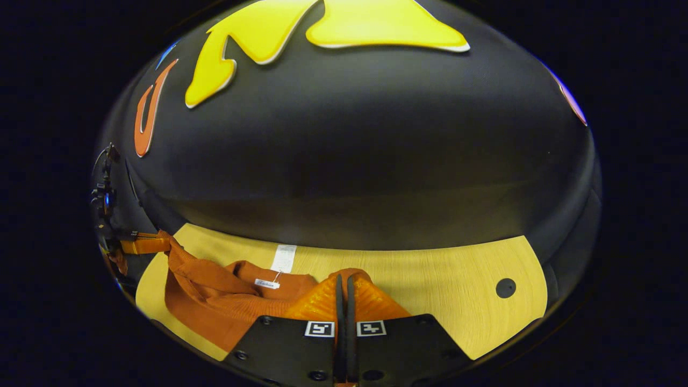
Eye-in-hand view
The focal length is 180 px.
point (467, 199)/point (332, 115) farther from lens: point (467, 199)
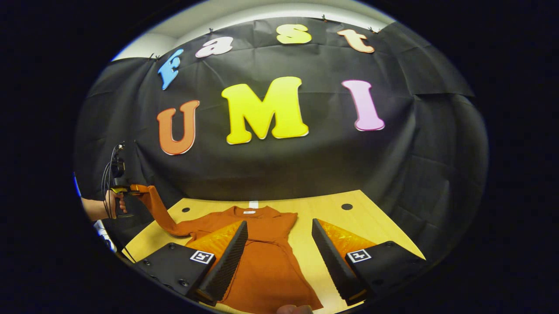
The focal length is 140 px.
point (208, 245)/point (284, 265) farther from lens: point (284, 265)
